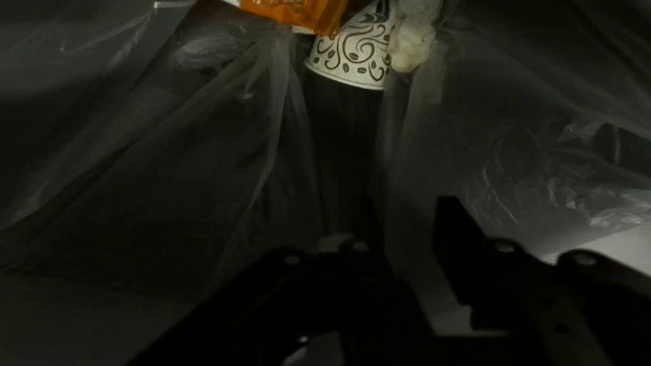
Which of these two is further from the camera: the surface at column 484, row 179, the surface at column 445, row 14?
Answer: the surface at column 445, row 14
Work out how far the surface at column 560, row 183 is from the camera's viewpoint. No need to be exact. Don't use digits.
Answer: two hundred ninety-two millimetres
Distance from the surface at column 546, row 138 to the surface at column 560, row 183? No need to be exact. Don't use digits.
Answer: thirty-two millimetres
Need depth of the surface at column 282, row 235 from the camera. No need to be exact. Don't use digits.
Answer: four hundred six millimetres
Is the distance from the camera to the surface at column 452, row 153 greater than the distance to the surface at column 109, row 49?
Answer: yes
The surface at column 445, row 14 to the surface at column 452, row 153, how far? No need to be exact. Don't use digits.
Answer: one hundred twenty-three millimetres
